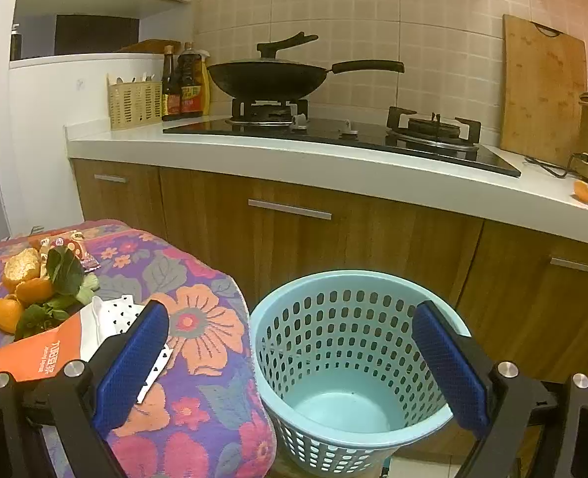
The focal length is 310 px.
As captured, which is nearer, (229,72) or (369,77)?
(229,72)

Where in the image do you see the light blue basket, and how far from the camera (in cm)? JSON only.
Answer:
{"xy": [343, 376], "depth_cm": 50.2}

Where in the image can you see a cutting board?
(541, 89)

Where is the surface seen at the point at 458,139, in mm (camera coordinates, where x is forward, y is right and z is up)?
(585, 370, 217)

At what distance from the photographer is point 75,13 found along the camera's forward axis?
69.5 cm

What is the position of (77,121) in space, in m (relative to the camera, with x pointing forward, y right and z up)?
(0.673, -0.631, 0.330)

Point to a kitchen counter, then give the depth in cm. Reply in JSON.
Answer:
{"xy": [343, 164], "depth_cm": 40.9}

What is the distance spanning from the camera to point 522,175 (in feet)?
1.337

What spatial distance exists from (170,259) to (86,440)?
1.049 ft

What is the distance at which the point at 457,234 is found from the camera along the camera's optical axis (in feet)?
1.309

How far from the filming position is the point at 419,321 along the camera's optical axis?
0.106 m

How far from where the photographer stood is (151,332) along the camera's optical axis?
9.9 centimetres

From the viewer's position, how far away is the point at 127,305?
0.228 m

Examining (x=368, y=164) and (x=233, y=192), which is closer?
(x=368, y=164)

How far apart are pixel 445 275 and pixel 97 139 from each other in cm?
80.5

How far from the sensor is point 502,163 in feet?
1.401

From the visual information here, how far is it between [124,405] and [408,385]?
17.95 inches

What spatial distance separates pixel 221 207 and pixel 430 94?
721 millimetres

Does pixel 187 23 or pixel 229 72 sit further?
pixel 187 23

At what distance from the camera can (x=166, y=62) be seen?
33.27 inches

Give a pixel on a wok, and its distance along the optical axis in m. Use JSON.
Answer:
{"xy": [269, 79], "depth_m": 0.623}
